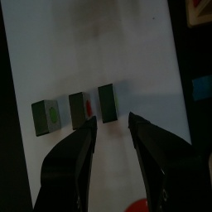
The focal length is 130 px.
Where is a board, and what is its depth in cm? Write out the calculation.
Pixel: (83, 50)
Edge pixels: (18, 112), (182, 87)
Apparent size = sqrt((182 - 18)^2 + (112 - 87)^2) = 166 px
Actual size ≈ 27.0 cm
Distance from the camera = focal length * actual size / apparent size = 130 * 27.0 / 166 = 21.1 cm
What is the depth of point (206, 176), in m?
0.184
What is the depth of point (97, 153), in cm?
20.9
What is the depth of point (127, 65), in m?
0.200
